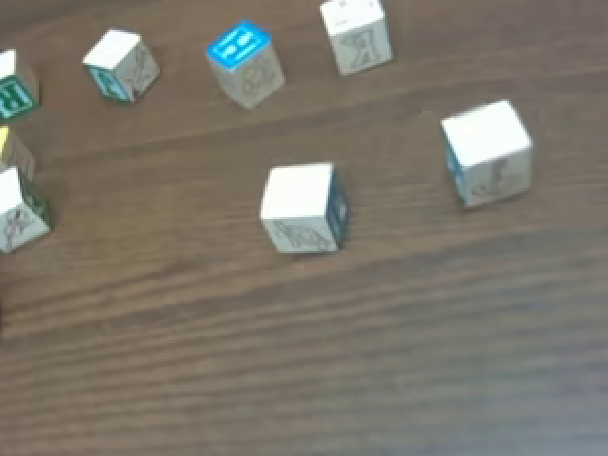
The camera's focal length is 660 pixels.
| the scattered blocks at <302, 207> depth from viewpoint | 29 centimetres |
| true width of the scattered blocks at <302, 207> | 4 centimetres |
